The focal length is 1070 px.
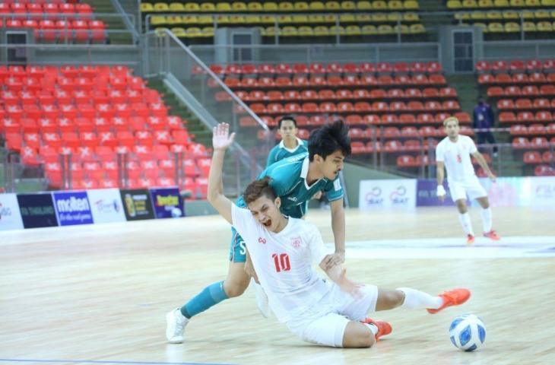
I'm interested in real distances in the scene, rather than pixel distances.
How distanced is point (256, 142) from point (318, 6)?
511 inches

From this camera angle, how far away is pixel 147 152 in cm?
2734

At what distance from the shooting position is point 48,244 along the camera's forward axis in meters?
19.4

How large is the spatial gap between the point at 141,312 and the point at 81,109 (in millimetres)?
21528

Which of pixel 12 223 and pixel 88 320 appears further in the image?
pixel 12 223

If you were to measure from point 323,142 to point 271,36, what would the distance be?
32.0m

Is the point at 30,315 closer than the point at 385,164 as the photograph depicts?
Yes

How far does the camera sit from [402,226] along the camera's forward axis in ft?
72.4

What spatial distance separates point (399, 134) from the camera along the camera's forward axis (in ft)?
99.2

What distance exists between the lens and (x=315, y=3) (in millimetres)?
40469

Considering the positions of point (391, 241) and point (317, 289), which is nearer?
point (317, 289)

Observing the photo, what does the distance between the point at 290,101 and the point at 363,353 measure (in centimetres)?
2877

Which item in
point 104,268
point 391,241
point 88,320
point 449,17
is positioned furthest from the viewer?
point 449,17

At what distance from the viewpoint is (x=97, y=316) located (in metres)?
9.59

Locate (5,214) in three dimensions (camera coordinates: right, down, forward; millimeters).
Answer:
(-6112, 710, 24125)

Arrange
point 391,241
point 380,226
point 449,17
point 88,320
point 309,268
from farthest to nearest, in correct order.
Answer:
point 449,17 > point 380,226 > point 391,241 > point 88,320 > point 309,268

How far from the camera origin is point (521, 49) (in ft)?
129

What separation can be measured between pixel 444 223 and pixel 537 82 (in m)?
16.6

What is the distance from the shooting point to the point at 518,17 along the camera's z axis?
1592 inches

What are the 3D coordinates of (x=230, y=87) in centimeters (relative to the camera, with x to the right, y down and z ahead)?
(-154, -312, 3541)

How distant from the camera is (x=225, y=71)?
35875mm

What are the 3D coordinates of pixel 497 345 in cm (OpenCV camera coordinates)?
(153, 114, 747)

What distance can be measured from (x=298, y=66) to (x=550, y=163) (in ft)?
33.8
